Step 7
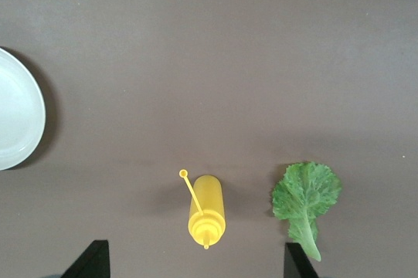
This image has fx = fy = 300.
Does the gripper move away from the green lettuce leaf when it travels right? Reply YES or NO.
NO

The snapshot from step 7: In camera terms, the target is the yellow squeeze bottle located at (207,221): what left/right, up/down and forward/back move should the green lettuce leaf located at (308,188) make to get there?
Left 0.165 metres, down 0.018 metres and back 0.137 metres

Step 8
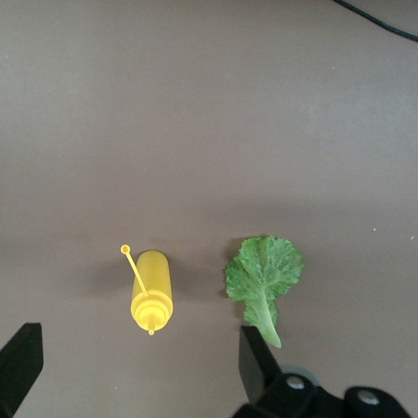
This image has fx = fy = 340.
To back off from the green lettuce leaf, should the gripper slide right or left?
Left

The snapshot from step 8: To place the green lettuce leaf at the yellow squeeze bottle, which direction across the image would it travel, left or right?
Left

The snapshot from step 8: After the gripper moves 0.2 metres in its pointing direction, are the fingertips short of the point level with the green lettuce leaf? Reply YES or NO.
YES

